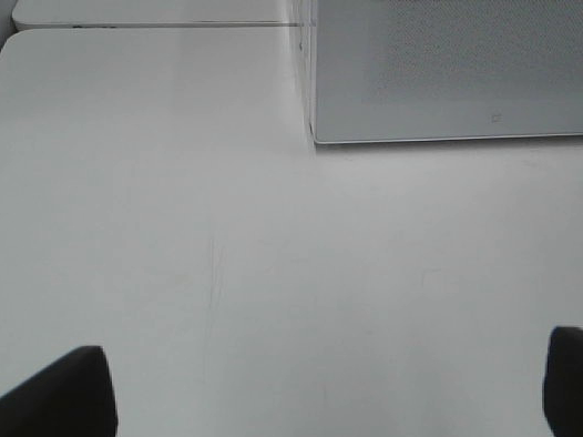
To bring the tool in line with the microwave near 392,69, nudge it right.
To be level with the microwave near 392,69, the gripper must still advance 39.0cm.
